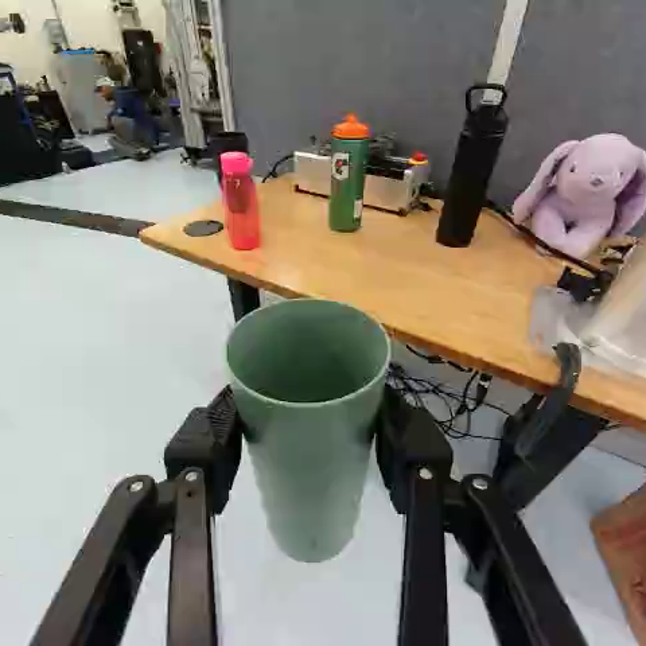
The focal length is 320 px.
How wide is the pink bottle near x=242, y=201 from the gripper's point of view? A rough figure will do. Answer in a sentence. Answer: The span of the pink bottle near x=242, y=201 from edge to edge is 0.06 metres.
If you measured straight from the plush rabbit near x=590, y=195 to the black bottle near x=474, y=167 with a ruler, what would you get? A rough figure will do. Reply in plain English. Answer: Straight-line distance, the plush rabbit near x=590, y=195 to the black bottle near x=474, y=167: 0.20 metres.
